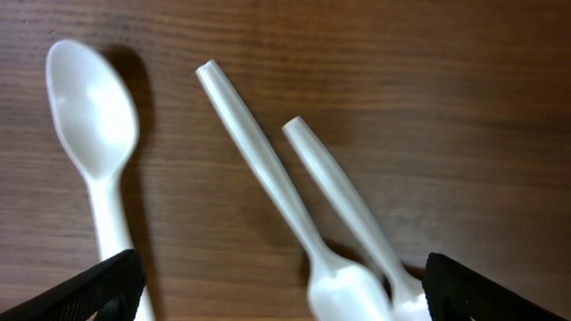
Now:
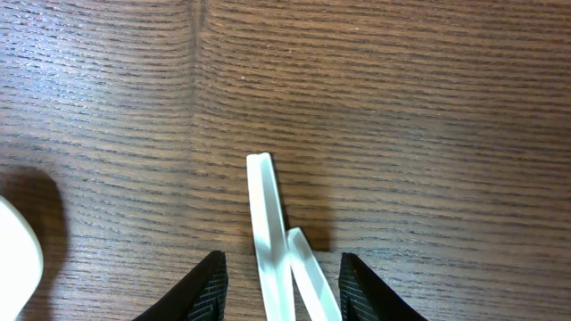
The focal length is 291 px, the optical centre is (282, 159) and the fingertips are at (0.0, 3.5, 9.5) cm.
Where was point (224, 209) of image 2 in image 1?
[284, 76]
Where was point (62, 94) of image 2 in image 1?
out of view
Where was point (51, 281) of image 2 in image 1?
[141, 151]
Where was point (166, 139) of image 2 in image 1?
[235, 13]
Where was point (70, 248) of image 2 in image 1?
[156, 119]
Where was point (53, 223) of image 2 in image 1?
[141, 96]
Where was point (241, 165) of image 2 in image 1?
[298, 35]
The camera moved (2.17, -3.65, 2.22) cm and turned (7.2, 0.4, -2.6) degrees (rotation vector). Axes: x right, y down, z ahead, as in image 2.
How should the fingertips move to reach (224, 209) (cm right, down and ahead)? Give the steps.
Same point in image 1: (284, 76)
Lens distortion: small
With the camera's turn undone = (284, 76) rotated by (-7.2, -0.4, 2.6) degrees = (285, 114)
Parallax in y = 114 - 209 = -95 px
Pixels from centre = 114 - 159 = -45 px
Depth = (focal length * move down - pixels from centre * move ahead) / parallax = (291 * (-3.65) - (-45) * 2.22) / (-95) = (-1062.15 - (-99.9)) / (-95) = -962.25 / (-95) = 10.1 cm
Right of the camera = (x - centre x) * depth / focal length = (224 - 282) * 10.1 / 291 = -2.0 cm
Down from the camera = (y - centre y) * depth / focal length = (209 - 159) * 10.1 / 291 = 1.7 cm
From the fingertips = (right, down, depth) - fingertips = (-2.0, 1.7, 10.1) - (0.0, 3.5, 9.5) = (-2.0, -1.8, 0.6) cm
Would closing now pinch that exact spot? maybe
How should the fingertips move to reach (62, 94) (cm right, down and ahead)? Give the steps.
Same point in image 1: out of view, so can't triangulate
Depth by eye ≈ 9.2 cm
Right of the camera = (x - centre x) * depth / focal length = (62 - 282) * 9.2 / 291 = -7.0 cm
Down from the camera = (y - centre y) * depth / focal length = (94 - 159) * 9.2 / 291 = -2.1 cm
From the fingertips = (right, down, depth) - fingertips = (-7.0, -2.1, 9.2) - (0.0, 3.5, 9.5) = (-7.0, -5.6, -0.3) cm
Would closing now pinch that exact spot? no
